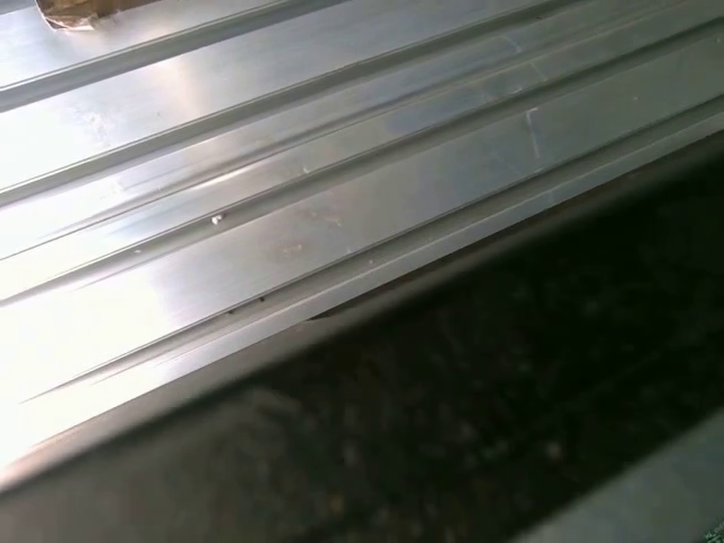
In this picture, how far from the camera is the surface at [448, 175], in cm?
21.2 centimeters
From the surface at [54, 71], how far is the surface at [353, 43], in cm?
12.8 centimeters
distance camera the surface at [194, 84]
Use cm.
19.3 centimeters
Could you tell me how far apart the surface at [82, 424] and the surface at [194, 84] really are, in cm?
14.9 centimeters
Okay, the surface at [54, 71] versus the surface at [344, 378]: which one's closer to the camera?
the surface at [344, 378]
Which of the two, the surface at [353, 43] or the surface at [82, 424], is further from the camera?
the surface at [353, 43]
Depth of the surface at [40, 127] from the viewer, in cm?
18.2 centimeters
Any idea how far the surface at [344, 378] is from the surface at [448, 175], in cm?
11.2 centimeters
